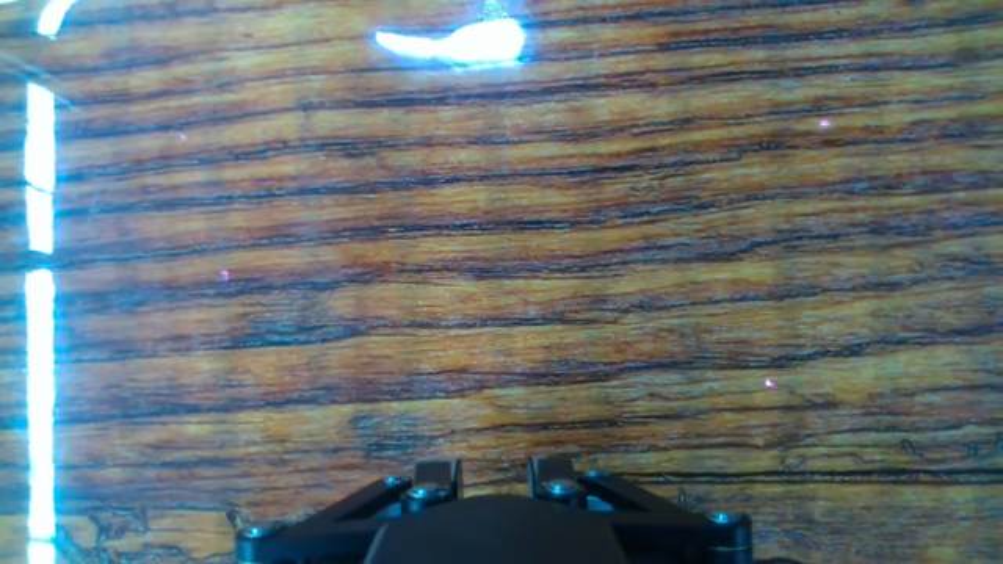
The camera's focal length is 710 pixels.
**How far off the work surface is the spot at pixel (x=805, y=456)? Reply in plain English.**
The spot at pixel (x=805, y=456) is 0.0 centimeters above the work surface.

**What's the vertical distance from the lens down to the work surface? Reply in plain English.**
The camera is 30.2 centimeters above the work surface.

